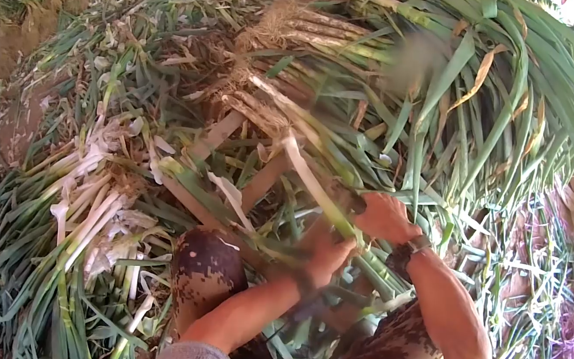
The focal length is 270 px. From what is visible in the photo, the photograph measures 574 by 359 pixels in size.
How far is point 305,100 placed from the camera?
692 mm

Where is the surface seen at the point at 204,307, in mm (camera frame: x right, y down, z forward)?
(-133, 198, 372)

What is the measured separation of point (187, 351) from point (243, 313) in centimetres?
10.7

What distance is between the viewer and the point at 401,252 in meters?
0.389

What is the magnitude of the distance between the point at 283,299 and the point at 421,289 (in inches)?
8.60

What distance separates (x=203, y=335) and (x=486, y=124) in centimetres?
66.8

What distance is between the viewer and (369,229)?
447mm

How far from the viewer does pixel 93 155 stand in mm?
755

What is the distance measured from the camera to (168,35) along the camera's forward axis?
3.782 feet

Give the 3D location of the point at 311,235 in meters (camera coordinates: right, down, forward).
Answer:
(0.052, 0.122, 0.575)

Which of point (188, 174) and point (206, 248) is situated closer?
point (206, 248)

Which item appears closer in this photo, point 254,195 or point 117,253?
point 254,195

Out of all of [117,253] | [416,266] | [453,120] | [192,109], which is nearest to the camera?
[416,266]

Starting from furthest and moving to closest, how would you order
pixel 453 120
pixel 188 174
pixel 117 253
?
pixel 117 253 → pixel 188 174 → pixel 453 120

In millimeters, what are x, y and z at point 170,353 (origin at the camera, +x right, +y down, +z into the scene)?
(-149, 210, 256)

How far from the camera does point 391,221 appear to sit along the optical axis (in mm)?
428

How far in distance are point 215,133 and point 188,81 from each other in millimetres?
558

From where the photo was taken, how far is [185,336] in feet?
0.989

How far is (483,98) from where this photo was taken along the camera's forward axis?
445 mm

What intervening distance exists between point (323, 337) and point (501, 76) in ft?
2.839

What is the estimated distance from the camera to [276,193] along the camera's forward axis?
0.929 m

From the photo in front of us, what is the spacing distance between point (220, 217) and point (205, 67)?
84.8cm
